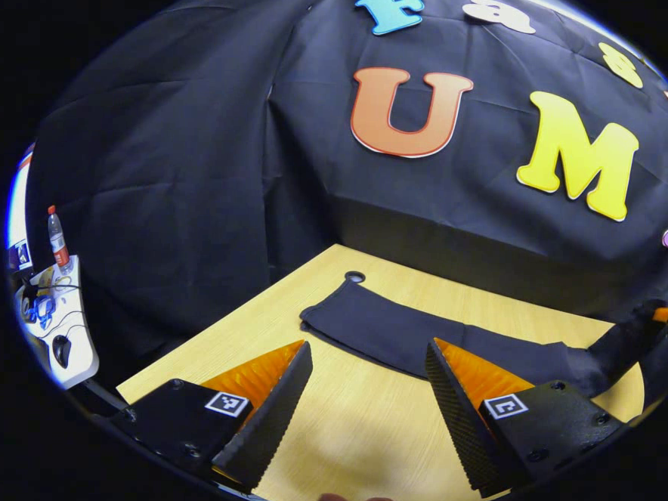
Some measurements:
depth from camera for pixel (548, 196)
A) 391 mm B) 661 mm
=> A)
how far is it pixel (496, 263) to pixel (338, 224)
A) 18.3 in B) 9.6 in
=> A)
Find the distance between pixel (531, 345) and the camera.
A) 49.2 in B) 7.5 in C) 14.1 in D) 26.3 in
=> C)
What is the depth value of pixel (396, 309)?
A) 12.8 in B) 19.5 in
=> B)
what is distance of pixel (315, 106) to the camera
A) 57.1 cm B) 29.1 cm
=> A)
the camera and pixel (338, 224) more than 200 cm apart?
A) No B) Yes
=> A)
